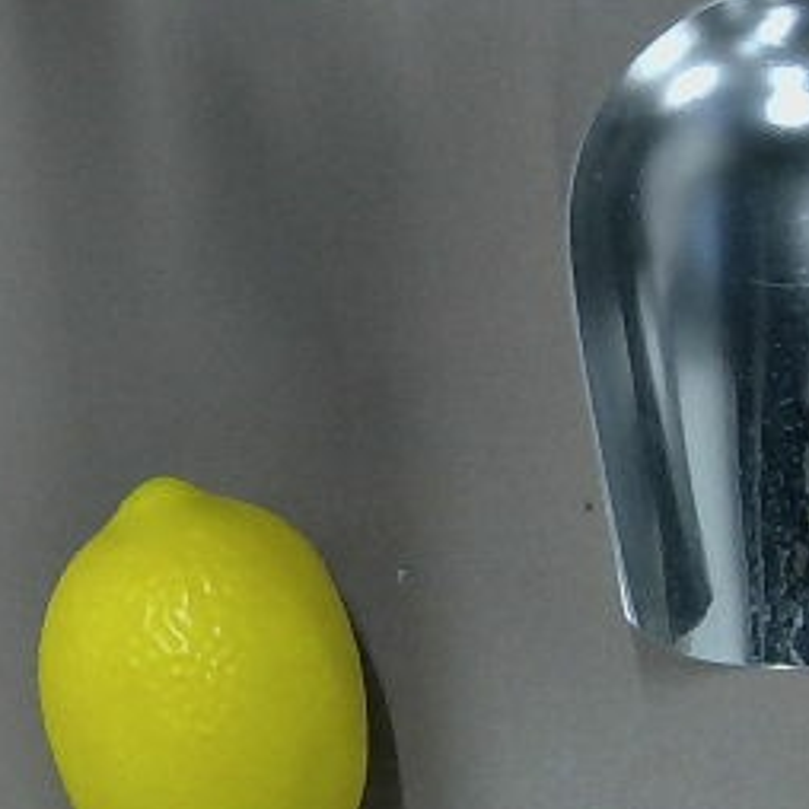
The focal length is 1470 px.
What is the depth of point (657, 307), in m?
0.302
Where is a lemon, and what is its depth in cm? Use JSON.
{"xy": [202, 657], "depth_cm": 28.2}
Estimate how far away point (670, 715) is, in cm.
33.3
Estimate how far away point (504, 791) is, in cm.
33.7
